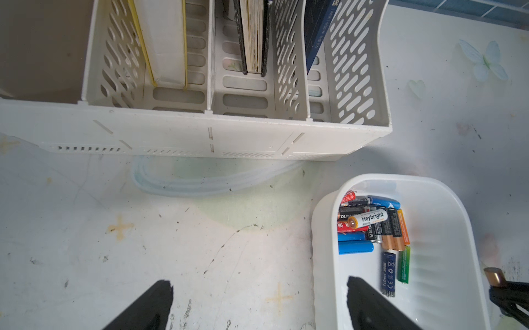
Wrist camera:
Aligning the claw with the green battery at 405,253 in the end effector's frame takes 18.7 centimeters right and 10.3 centimeters down.
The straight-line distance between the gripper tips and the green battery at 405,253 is 23.8 centimeters.
